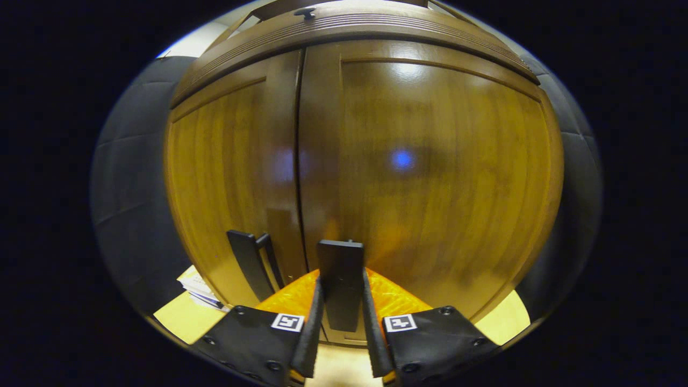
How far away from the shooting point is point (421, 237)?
13.4 cm

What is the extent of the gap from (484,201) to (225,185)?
0.820 feet

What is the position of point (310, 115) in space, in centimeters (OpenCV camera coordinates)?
(-2.7, -7.2, 11.8)

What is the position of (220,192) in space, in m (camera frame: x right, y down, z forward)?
(-0.138, -0.007, 0.155)

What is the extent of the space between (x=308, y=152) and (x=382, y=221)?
8.5 centimetres

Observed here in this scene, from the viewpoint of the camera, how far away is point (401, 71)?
97 millimetres

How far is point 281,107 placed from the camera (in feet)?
0.386

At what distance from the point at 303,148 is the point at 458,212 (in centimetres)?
13.7

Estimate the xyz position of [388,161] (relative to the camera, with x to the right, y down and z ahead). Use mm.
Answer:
(31, -29, 118)

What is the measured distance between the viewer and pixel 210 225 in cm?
17.6

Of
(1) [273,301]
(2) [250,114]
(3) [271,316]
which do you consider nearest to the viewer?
(3) [271,316]

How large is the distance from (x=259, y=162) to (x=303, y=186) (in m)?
0.049

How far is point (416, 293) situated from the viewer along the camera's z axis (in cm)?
16.3

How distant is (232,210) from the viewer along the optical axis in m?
0.160

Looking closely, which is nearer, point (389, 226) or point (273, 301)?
point (273, 301)

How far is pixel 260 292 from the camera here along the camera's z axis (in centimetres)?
15.4

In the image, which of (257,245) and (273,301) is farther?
(257,245)

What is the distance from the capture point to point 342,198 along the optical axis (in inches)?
5.28

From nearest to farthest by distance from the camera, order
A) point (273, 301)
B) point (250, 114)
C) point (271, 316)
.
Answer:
1. point (271, 316)
2. point (273, 301)
3. point (250, 114)

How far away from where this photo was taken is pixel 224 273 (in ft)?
0.692

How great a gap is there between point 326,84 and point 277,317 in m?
0.180

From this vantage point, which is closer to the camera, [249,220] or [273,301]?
[273,301]

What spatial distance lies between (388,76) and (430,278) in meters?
0.222
